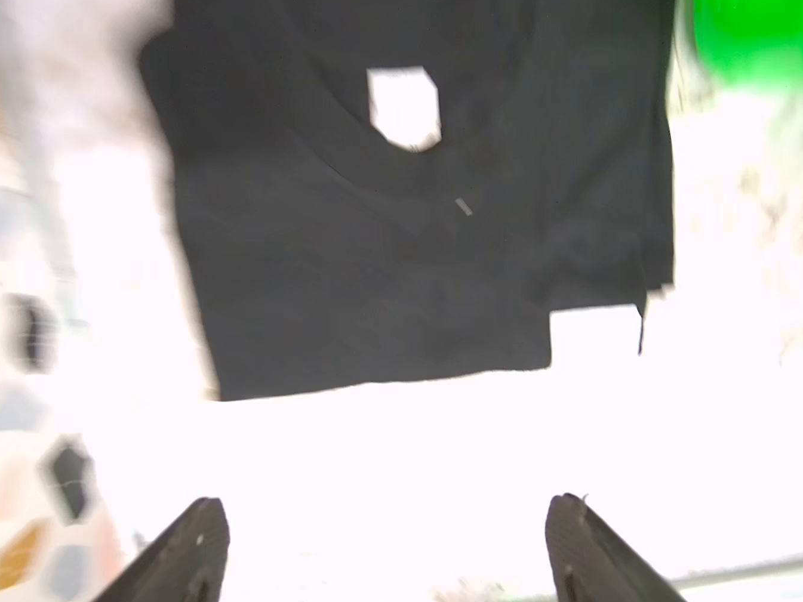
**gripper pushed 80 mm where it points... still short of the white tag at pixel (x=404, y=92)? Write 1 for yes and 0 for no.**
1

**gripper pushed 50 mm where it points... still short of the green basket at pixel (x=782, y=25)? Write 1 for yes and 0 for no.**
1

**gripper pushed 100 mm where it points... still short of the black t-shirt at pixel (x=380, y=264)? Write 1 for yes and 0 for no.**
1

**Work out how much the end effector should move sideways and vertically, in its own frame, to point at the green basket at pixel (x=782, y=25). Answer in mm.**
To line the gripper up with the green basket at pixel (x=782, y=25) in its own frame, it should move 156 mm to the right and 103 mm up.

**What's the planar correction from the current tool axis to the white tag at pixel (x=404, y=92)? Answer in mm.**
The alignment correction needed for the white tag at pixel (x=404, y=92) in the end effector's frame is 6 mm to the right and 77 mm up.

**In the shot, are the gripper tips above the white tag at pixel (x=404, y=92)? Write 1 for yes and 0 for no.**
0.

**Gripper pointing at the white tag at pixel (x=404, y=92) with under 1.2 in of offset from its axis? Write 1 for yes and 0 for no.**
0

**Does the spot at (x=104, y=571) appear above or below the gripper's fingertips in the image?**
In the image, the spot at (x=104, y=571) is below the gripper's fingertips.

